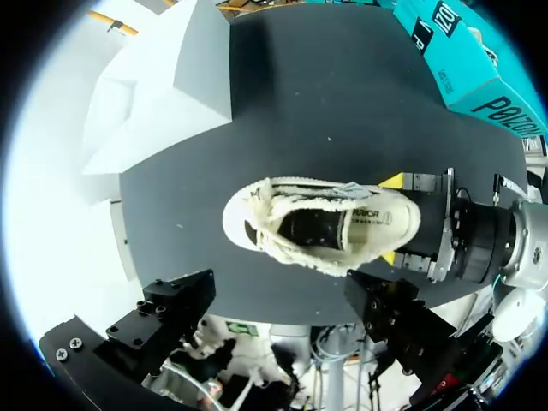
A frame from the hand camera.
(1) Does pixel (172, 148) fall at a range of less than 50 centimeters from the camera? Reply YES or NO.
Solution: YES
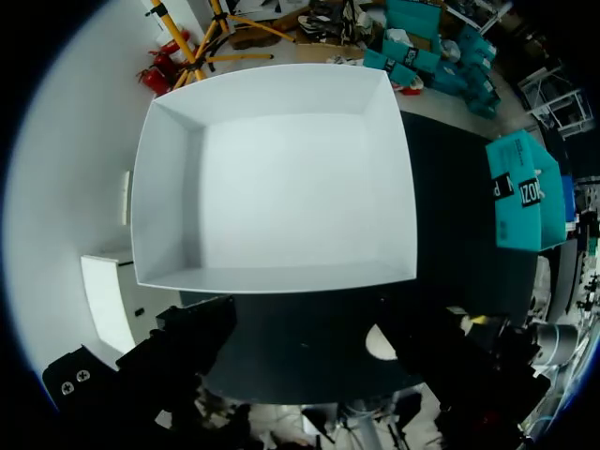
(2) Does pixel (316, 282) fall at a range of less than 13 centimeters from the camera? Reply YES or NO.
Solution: NO
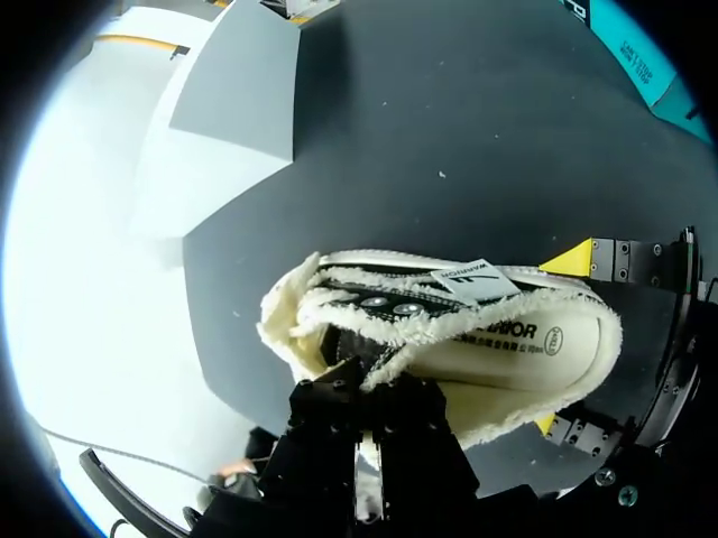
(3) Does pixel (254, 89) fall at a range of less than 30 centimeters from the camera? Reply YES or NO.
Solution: YES
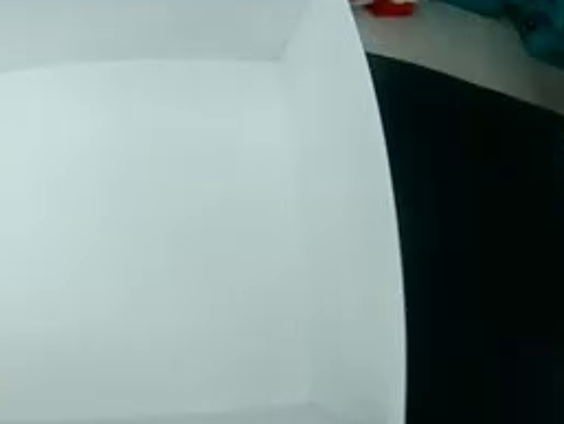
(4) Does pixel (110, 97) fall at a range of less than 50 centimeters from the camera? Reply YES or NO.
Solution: YES
